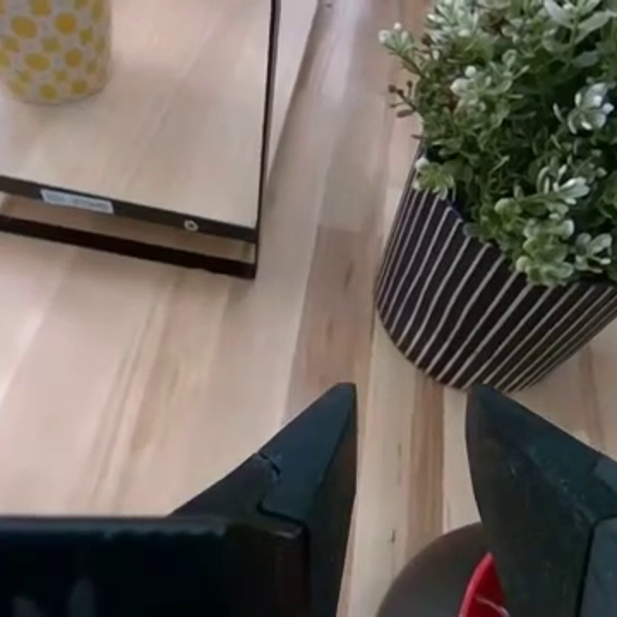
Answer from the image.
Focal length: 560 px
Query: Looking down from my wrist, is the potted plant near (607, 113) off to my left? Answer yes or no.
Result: No
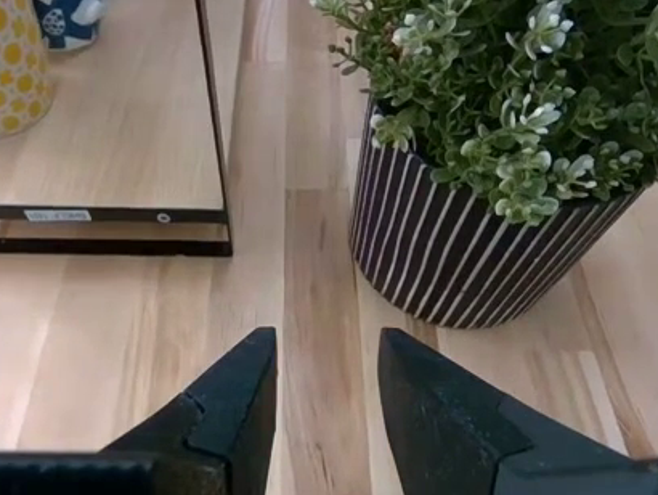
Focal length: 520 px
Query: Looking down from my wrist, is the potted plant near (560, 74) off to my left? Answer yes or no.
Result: No
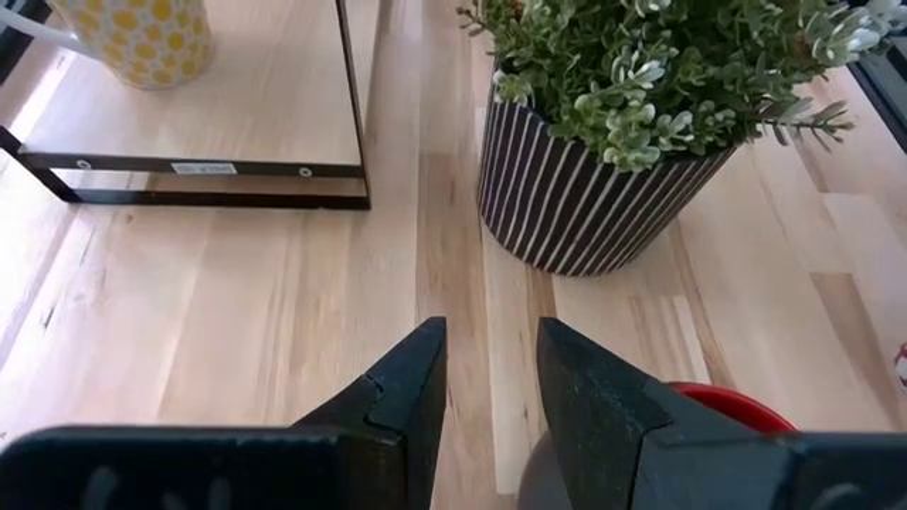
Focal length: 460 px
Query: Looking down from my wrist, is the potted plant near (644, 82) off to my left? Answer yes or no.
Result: No
